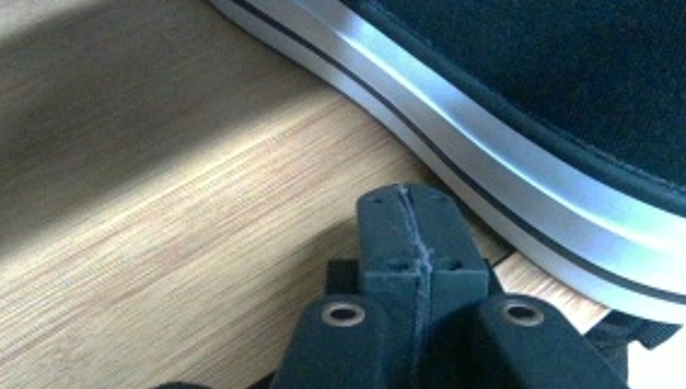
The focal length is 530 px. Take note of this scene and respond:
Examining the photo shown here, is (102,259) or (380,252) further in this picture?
(102,259)

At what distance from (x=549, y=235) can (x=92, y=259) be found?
10.1 centimetres

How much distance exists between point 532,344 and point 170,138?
0.346ft

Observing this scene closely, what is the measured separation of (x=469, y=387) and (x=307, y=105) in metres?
0.089

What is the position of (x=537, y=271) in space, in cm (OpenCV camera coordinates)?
(4.5, 1.8, 12.1)

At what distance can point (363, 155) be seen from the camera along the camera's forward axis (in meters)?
0.131

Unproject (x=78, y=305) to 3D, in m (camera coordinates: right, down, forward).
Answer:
(-0.056, 0.024, 0.112)

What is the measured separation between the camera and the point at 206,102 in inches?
5.67

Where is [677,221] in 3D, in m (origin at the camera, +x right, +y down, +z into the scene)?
(0.061, 0.005, 0.094)

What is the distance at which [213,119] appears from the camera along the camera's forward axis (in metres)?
0.140

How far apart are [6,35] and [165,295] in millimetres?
111

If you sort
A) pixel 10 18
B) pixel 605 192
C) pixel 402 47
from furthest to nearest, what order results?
pixel 10 18
pixel 402 47
pixel 605 192

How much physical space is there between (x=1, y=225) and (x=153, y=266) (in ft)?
0.135

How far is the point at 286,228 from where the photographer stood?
0.119m

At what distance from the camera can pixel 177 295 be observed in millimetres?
112

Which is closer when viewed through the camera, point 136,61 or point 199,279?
point 199,279

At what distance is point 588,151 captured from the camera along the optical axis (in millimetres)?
101

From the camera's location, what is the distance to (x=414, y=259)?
0.080 m

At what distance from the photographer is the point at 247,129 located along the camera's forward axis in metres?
0.138

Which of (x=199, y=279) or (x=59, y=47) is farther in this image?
(x=59, y=47)

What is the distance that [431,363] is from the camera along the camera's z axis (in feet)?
0.261

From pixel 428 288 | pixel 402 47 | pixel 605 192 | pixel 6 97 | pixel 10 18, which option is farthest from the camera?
pixel 10 18

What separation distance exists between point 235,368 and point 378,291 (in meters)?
0.041
